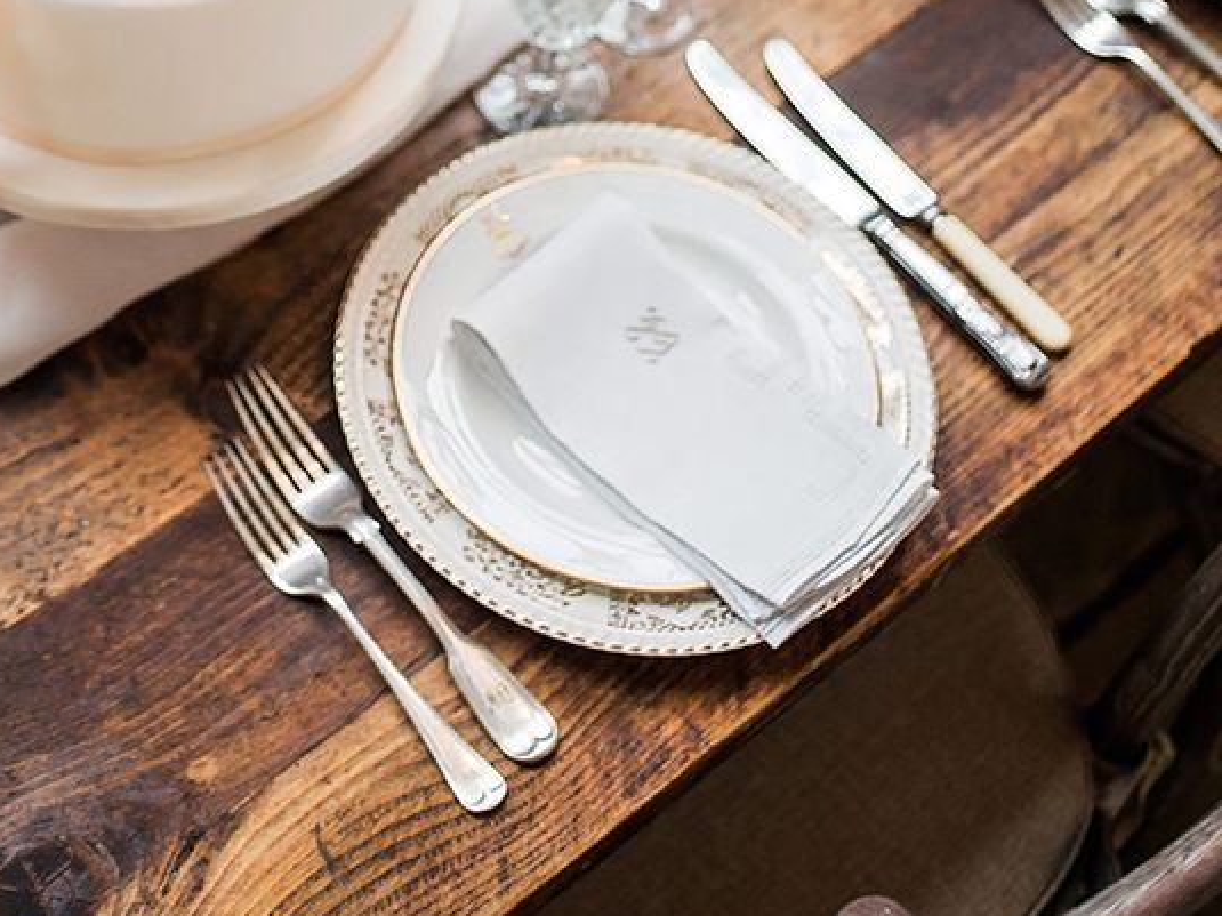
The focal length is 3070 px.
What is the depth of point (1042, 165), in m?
1.44
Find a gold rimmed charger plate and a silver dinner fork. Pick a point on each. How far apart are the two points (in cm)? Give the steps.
Gold rimmed charger plate: pixel (467, 531), depth: about 129.4 cm
Silver dinner fork: pixel (352, 517), depth: about 130.4 cm
Offset in the image plane: about 4.8 cm
Depth offset = 130.4 - 129.4 = 1.0 cm
Straight-line distance = sqrt(offset in the image plane^2 + depth offset^2) = sqrt(4.8^2 + 1.0^2) = 4.9 cm
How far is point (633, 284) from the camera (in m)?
1.35
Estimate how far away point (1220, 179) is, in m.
1.44
